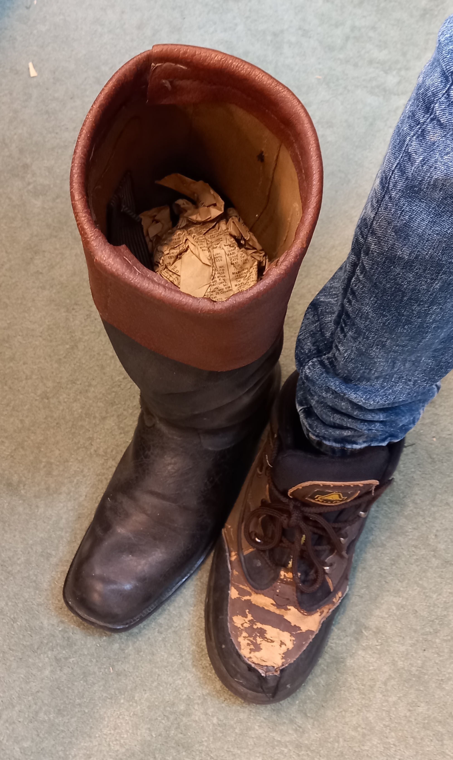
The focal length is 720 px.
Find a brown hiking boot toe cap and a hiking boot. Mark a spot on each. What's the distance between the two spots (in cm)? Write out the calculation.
Brown hiking boot toe cap: at (231, 655), depth ≈ 56.2 cm
Hiking boot: at (288, 555), depth ≈ 56.8 cm
Difference in the image plane ≈ 8.8 cm
Depth difference = 56.8 - 56.2 = 0.6 cm
Total distance = sqrt(difference in the image plane^2 + depth difference^2) = sqrt(8.8^2 + 0.6^2) = 8.8 cm
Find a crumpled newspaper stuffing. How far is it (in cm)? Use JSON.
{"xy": [202, 242], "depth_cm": 54.4}
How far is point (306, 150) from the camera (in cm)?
43.4
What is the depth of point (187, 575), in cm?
60.3
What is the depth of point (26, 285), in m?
0.733
